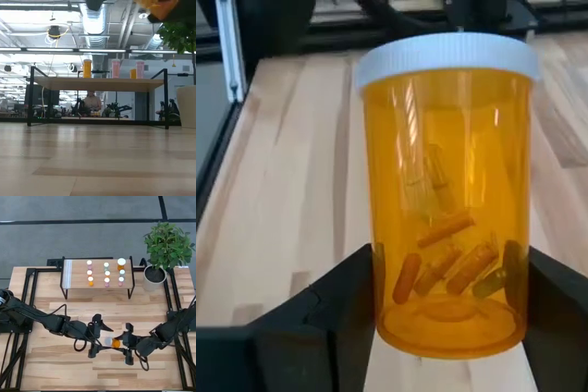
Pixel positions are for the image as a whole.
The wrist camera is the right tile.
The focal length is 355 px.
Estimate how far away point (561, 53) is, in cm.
51.2
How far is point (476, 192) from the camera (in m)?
0.07
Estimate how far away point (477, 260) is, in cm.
7.4
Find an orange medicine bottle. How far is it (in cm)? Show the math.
Pixel: (447, 207)
Edges: (445, 34), (445, 358)
Size in pixels = 358 − 34 = 324 px
Physical size ≈ 6.5 cm
Depth = focal length × physical size / size in pixels = 355 × 6.5 / 324 = 7.1 cm
